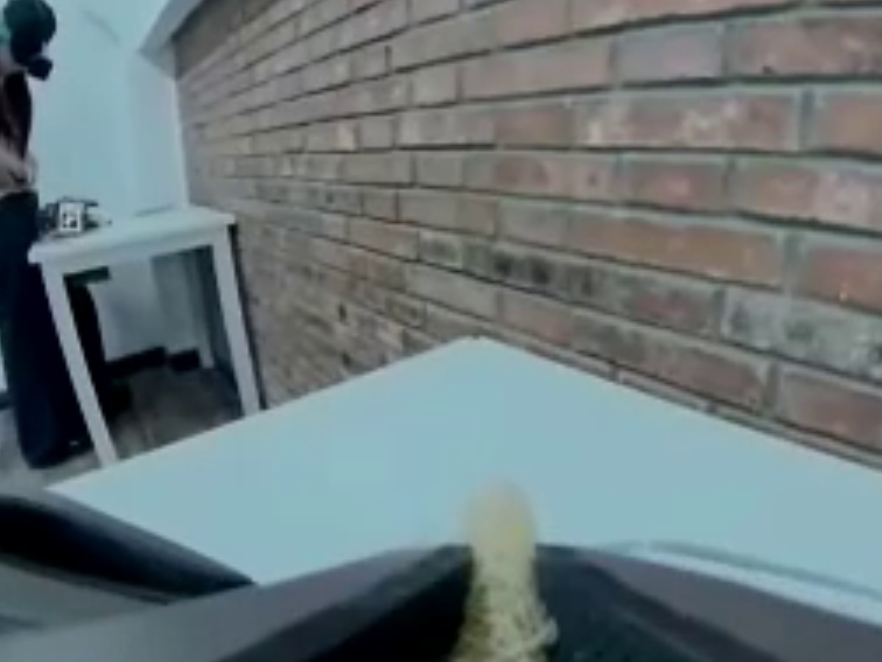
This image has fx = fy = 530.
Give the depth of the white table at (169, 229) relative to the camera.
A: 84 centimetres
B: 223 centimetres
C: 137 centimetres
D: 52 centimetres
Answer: C
